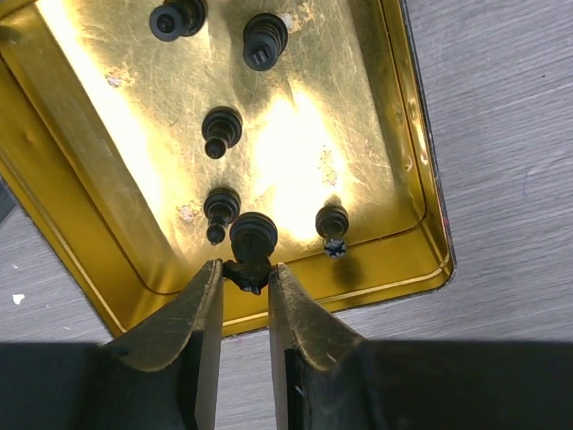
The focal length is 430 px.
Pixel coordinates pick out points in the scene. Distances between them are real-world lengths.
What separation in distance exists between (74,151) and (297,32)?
12.6 cm

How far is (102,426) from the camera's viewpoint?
0.121 feet

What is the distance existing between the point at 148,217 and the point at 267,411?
184 mm

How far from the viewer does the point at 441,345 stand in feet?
0.114

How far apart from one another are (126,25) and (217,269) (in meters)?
0.125

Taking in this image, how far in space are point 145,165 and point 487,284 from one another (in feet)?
0.679

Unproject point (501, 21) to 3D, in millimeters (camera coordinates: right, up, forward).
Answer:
(91, 82, 190)

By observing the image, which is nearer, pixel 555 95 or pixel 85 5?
pixel 85 5

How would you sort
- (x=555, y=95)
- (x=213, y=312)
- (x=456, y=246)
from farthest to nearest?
(x=456, y=246) > (x=555, y=95) > (x=213, y=312)

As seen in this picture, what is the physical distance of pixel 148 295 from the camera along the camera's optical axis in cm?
25.6

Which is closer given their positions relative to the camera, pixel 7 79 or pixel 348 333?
pixel 348 333

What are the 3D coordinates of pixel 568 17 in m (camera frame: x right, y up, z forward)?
(0.118, 0.083, 0.190)

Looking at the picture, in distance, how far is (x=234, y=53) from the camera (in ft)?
0.632

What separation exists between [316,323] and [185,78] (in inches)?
5.85

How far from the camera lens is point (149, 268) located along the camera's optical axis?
0.253m

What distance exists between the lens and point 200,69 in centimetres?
19.6

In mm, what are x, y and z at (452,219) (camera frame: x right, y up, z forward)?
(89, -2, 241)

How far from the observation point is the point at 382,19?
186mm

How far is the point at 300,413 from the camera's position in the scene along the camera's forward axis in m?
0.053

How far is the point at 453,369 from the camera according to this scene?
34mm

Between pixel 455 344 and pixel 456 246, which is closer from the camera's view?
pixel 455 344

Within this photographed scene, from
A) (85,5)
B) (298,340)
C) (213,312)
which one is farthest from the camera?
(85,5)

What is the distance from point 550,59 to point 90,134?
0.712ft
